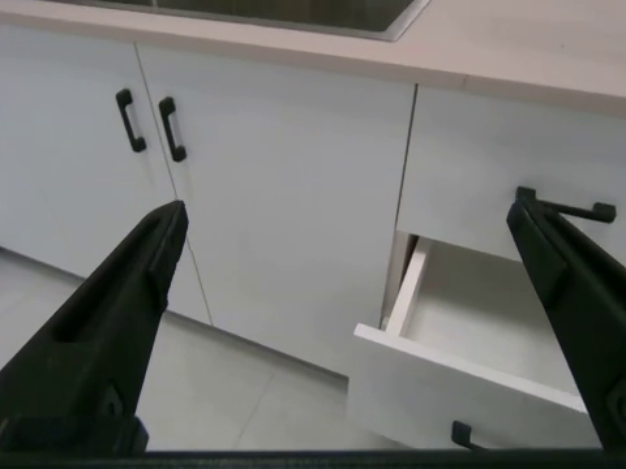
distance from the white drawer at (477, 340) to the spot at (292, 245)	33 centimeters.
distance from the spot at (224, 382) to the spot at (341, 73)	75 centimeters.
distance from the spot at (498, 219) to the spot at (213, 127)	41 centimeters.
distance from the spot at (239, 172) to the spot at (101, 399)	59 centimeters.
